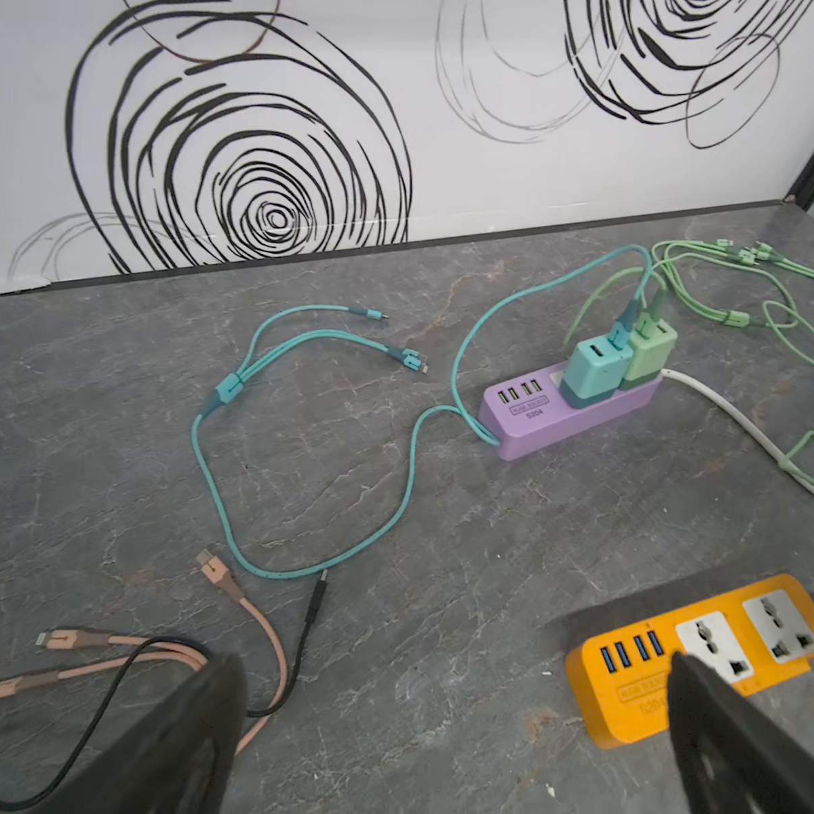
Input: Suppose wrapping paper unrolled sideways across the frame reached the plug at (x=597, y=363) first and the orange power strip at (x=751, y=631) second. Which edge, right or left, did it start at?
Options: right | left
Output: left
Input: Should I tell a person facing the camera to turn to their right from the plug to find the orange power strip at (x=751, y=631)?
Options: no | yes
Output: no
